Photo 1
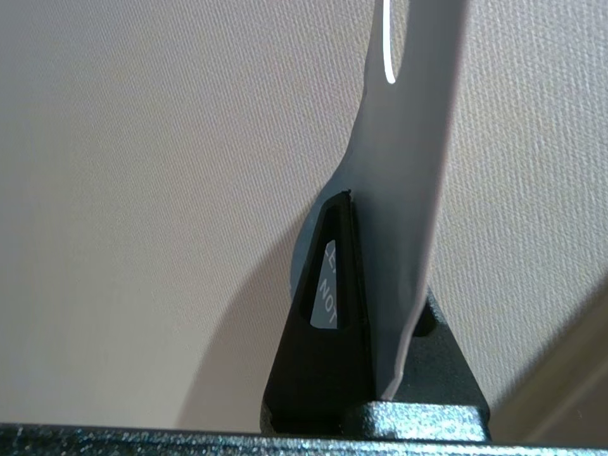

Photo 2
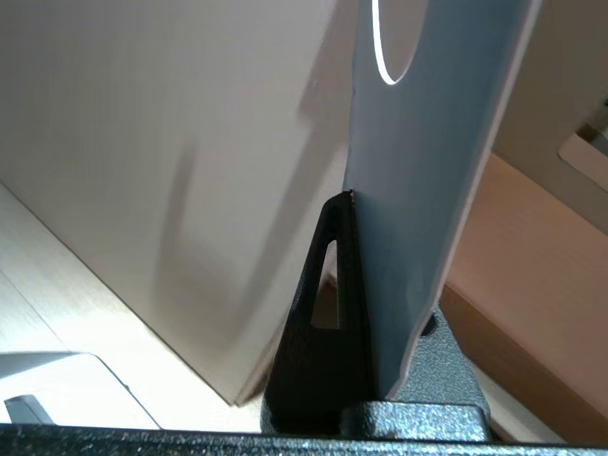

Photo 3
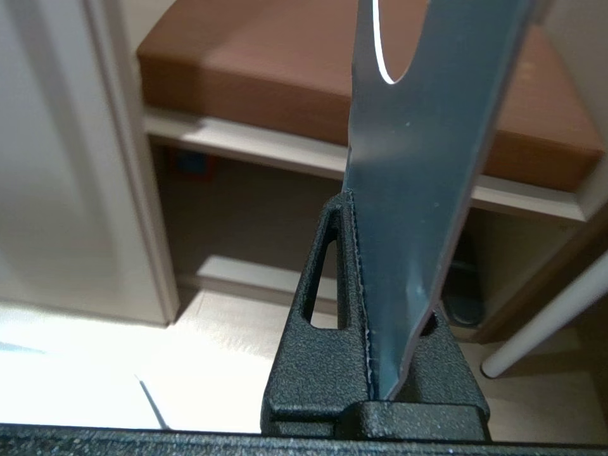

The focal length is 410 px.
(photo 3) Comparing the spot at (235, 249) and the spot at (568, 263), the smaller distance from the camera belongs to the spot at (568, 263).
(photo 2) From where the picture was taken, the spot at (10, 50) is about 27.1 in away.
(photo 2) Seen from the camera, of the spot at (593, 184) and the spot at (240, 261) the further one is the spot at (593, 184).
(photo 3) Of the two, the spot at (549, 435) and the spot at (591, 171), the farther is the spot at (549, 435).
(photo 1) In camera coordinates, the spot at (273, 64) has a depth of 4.8 in.
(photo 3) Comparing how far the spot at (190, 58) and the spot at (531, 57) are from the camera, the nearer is the spot at (190, 58).
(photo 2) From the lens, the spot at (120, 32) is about 19.9 in away.
